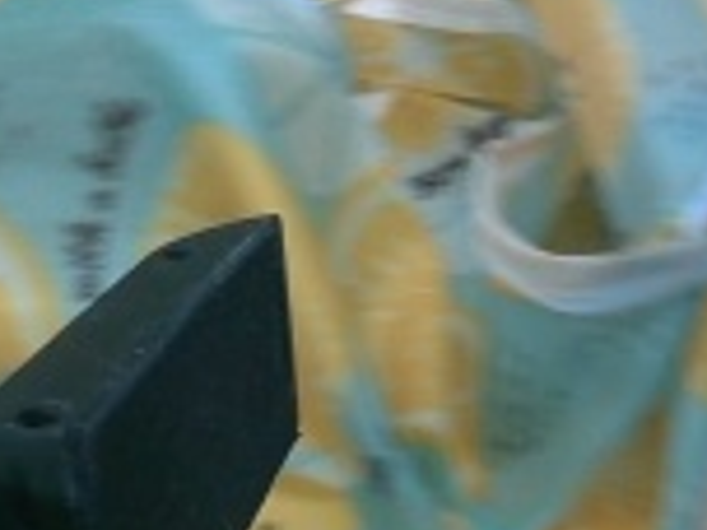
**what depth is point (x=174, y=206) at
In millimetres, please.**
about 158 mm

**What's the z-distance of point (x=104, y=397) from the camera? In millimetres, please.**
about 72 mm

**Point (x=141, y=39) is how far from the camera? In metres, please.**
about 0.155 m

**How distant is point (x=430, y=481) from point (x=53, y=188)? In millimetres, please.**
about 74 mm

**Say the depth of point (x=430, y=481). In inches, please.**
about 6.2 in

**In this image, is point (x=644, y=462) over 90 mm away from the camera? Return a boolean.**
true

